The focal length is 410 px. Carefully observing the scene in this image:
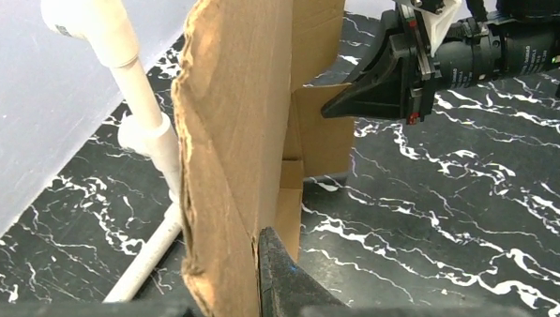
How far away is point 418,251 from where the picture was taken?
19.33 inches

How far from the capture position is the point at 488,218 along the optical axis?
511 mm

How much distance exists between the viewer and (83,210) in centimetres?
54.3

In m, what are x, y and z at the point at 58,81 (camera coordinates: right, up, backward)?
(-0.301, 0.105, -0.543)

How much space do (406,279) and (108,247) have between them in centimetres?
37.5

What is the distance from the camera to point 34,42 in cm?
49.3

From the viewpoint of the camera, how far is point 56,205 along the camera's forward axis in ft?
1.80

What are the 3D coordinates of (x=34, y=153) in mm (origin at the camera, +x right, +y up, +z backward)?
(-338, 7, -540)

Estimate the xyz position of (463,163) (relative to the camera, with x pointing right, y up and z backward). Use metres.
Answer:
(0.249, -0.008, -0.559)

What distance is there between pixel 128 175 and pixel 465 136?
48.1 cm

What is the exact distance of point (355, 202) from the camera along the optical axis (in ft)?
1.75

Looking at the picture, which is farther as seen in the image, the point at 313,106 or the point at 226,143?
the point at 313,106

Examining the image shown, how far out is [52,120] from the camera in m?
0.55

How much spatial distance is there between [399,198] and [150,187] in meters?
0.34

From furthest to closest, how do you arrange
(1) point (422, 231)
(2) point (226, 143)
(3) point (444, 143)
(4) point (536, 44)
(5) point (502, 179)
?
(3) point (444, 143), (5) point (502, 179), (1) point (422, 231), (4) point (536, 44), (2) point (226, 143)

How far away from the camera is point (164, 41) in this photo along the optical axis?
0.71m

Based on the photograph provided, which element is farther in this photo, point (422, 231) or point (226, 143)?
point (422, 231)

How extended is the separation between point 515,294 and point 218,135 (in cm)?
49.3

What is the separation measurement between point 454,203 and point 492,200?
4.9 cm

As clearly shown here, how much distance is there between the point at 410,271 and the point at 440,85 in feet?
0.75

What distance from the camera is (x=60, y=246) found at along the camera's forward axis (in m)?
0.52

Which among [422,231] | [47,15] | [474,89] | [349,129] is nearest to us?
[47,15]

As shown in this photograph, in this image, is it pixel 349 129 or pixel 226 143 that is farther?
pixel 349 129
